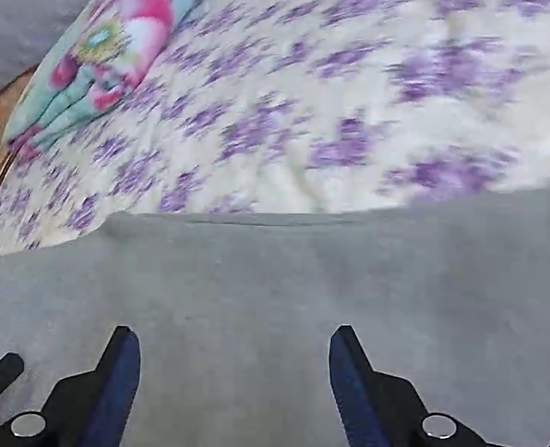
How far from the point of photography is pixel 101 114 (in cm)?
65.7

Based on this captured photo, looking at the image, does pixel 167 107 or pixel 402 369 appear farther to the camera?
pixel 167 107

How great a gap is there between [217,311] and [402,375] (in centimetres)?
10.6

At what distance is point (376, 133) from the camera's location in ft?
0.887

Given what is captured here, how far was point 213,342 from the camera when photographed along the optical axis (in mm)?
229

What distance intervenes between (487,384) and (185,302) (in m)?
0.165

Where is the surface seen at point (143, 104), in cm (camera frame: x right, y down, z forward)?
(-16.9, -15.4, 57.3)

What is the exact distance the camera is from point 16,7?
38.06 inches

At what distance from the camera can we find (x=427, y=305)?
0.176 meters

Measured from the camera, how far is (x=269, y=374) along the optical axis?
20.1 cm

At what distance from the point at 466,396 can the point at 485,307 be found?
35 mm

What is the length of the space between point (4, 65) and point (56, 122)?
0.651m

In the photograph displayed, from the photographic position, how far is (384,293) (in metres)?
0.189

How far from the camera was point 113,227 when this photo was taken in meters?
0.357

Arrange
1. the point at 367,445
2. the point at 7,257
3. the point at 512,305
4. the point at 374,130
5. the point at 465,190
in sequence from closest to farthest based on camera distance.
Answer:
the point at 367,445, the point at 512,305, the point at 465,190, the point at 374,130, the point at 7,257

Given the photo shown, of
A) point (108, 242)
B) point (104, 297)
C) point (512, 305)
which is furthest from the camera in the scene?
point (108, 242)

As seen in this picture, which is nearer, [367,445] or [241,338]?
[367,445]

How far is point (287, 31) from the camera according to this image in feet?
1.516

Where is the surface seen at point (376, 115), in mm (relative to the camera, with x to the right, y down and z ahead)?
(64, -67, 282)

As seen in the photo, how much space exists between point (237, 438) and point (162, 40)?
613mm

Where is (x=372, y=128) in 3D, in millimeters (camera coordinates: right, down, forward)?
(60, -57, 275)

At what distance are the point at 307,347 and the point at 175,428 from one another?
7.9 centimetres

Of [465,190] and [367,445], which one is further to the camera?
[465,190]
